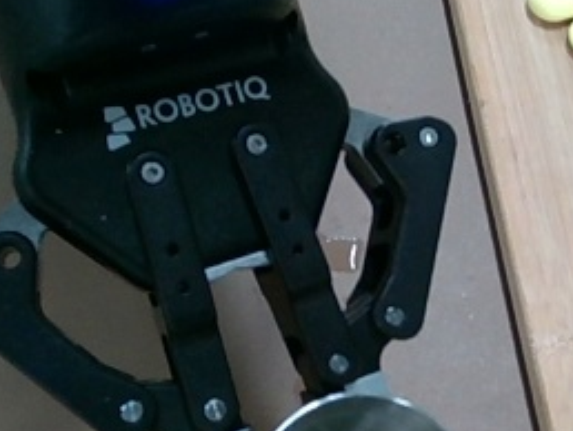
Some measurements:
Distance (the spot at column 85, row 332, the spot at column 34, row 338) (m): 0.15
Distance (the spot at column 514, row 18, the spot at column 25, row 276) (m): 0.26
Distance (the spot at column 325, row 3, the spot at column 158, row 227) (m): 0.23
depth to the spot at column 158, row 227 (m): 0.21
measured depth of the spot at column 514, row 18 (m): 0.38
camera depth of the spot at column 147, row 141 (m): 0.21
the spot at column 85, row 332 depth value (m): 0.35
